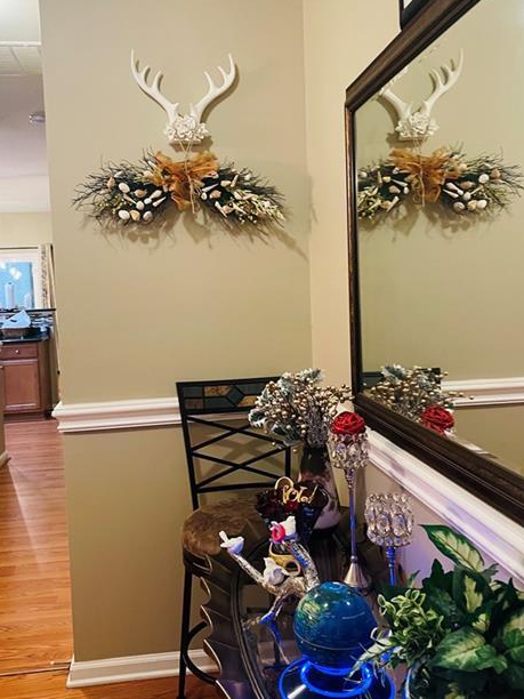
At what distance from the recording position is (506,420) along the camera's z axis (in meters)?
0.93

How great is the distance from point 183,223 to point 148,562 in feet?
4.25

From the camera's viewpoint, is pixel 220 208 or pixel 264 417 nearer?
pixel 264 417

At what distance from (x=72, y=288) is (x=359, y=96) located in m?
1.17

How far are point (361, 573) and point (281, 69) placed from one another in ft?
5.75

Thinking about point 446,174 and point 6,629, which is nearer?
point 446,174

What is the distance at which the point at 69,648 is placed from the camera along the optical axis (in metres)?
2.25

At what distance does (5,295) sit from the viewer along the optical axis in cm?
869

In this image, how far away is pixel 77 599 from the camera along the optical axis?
6.67 feet

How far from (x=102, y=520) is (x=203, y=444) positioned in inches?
18.9

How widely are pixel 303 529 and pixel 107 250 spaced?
1229 mm

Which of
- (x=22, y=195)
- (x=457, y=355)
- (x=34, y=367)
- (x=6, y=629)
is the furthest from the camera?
(x=22, y=195)

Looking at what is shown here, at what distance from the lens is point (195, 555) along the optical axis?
1.68 metres

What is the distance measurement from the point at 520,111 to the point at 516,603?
709 millimetres

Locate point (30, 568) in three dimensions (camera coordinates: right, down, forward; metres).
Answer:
(-1.25, 1.17, 2.89)

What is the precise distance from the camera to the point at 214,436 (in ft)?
6.96

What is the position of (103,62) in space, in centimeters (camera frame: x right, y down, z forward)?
(-57, -104, 189)

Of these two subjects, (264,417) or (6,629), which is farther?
(6,629)

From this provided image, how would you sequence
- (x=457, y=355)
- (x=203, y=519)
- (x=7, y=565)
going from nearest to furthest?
(x=457, y=355), (x=203, y=519), (x=7, y=565)

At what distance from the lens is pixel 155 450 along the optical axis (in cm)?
206

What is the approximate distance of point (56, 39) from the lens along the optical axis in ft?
6.06

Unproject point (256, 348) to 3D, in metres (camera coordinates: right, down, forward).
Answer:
(-0.02, 0.00, 2.11)

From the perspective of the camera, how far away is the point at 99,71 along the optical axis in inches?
74.3
